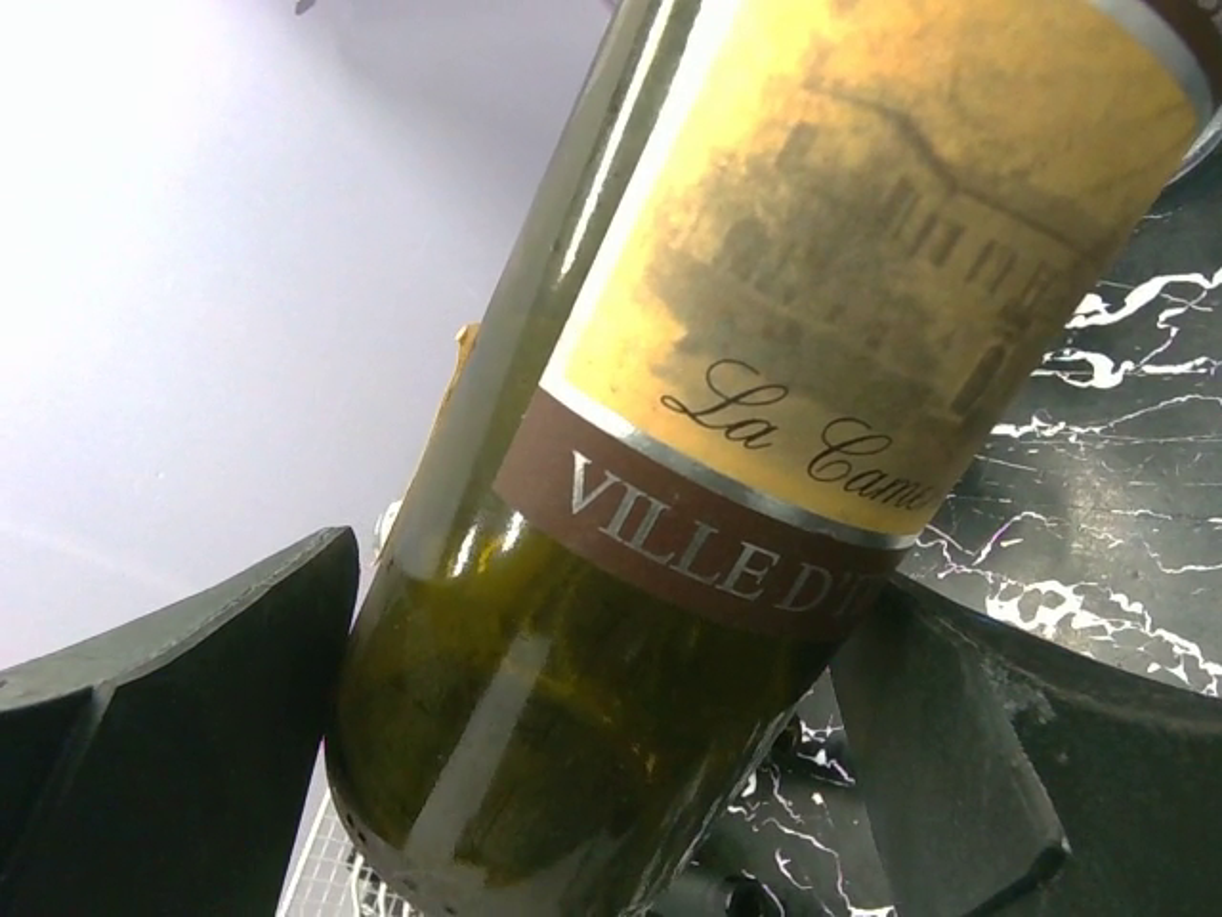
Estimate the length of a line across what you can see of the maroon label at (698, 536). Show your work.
True span ≈ 5.1 cm
Endpoints: (509, 453), (863, 610)
Span in pixels = √((863 − 509)² + (610 − 453)²) = 387 px
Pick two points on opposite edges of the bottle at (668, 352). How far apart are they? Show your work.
True span ≈ 6.2 cm
Endpoints: (516, 246), (918, 527)
Span in pixels = √((918 − 516)² + (527 − 246)²) = 490 px
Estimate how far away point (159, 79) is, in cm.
63.4
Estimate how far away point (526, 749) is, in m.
0.10
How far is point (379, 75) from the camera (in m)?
0.72
